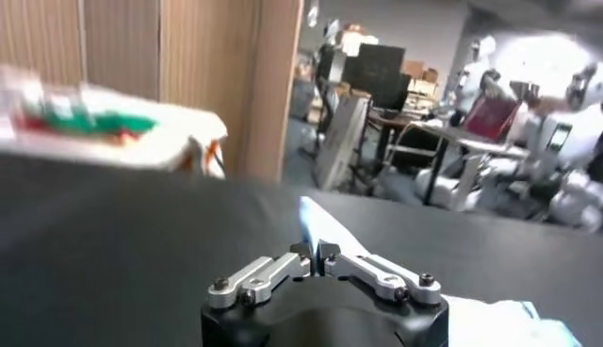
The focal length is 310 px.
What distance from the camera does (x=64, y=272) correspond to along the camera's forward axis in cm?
29.1

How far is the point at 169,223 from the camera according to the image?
0.399 metres

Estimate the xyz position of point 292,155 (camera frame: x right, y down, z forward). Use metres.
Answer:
(-0.116, -0.234, 3.724)

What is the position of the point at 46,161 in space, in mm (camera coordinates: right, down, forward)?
(-425, -21, 509)

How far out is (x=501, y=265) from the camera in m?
0.440

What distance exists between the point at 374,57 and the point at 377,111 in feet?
1.685

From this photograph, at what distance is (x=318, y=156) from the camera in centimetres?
319.1

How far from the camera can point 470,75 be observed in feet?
8.746

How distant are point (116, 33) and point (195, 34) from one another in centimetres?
42.3

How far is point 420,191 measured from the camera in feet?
10.048

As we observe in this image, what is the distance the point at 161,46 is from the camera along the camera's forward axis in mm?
1507

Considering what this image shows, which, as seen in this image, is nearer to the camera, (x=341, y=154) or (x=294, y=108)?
(x=341, y=154)

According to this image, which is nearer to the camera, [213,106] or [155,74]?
[155,74]

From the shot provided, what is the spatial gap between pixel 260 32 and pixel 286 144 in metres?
2.480

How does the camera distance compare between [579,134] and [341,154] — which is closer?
[579,134]

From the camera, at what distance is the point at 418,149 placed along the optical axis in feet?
12.502

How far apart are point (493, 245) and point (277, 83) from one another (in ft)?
3.968

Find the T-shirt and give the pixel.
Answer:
(316, 221)
